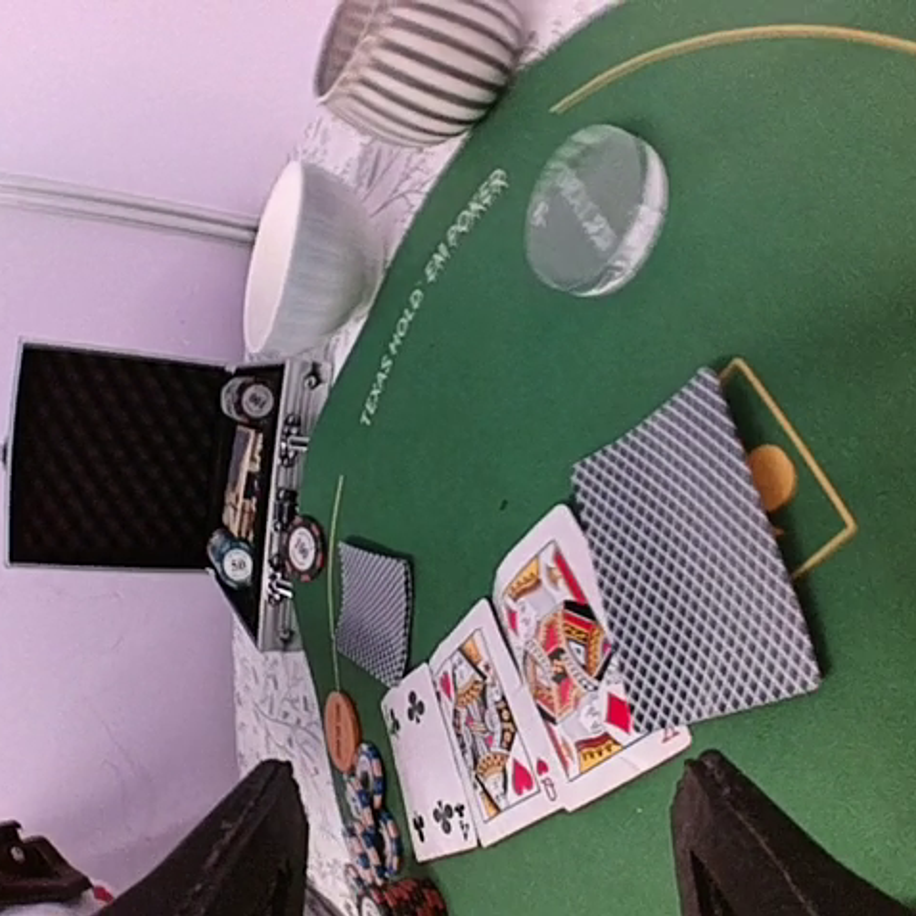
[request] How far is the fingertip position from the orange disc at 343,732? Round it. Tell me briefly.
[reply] 29 centimeters.
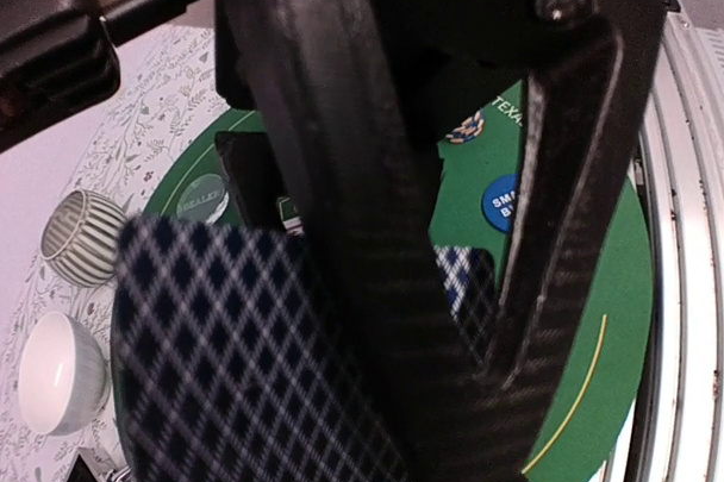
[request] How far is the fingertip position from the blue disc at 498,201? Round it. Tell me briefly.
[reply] 22 centimeters.
